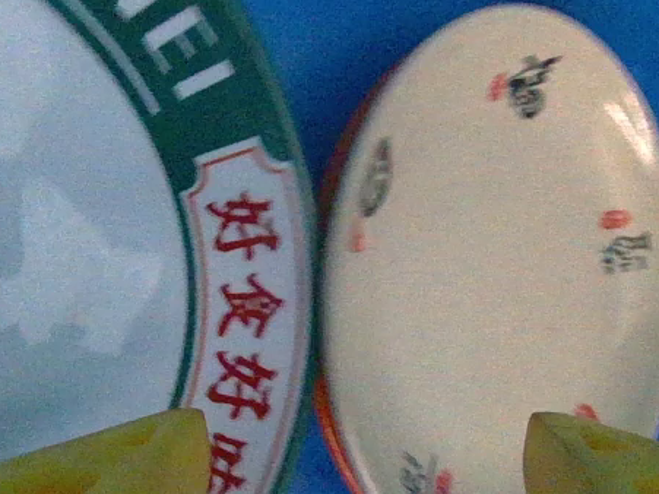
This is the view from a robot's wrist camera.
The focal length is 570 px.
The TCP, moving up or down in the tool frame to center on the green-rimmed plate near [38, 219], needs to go 3.3 centimetres up.
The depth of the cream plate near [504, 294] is 16.4 centimetres.
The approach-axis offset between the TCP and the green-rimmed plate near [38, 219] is 1.5 centimetres.
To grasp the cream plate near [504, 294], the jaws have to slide right.
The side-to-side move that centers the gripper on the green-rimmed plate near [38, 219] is 5.4 centimetres to the left.
